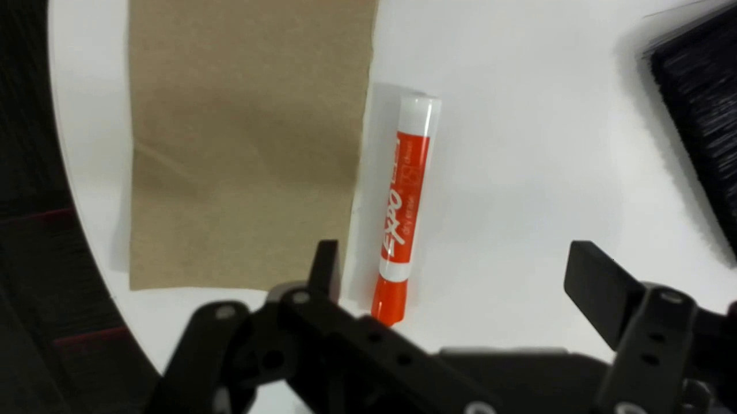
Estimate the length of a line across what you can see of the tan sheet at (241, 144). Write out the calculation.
True span ≈ 10.6 cm
Opposite edges: (135, 144), (359, 144)
Span in the image = 359 - 135 = 224 px
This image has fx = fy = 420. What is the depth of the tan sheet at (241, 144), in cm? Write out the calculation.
Distance = focal length × true span / span in the image = 420 × 10.6 / 224 = 19.9 cm
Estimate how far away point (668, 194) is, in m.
0.22
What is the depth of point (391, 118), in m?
0.20
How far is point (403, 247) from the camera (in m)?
0.20
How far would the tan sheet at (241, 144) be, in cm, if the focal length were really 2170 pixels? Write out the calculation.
Distance = focal length × true span / span in the image = 2170 × 10.6 / 224 = 102.7 cm
